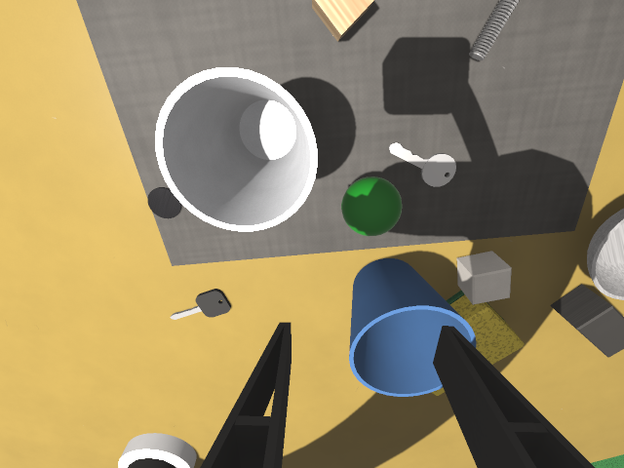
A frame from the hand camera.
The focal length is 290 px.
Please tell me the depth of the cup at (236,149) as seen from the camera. I'd estimate 19.5 centimeters.
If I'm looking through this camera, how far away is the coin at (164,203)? About 23.1 centimeters.
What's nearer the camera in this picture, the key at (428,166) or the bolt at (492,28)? Pretty sure it's the bolt.
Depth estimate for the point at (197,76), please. Depth: 10.7 centimeters.
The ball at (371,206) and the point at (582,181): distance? It comes to 17.5 centimeters.
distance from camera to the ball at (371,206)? Depth: 19.1 centimeters.
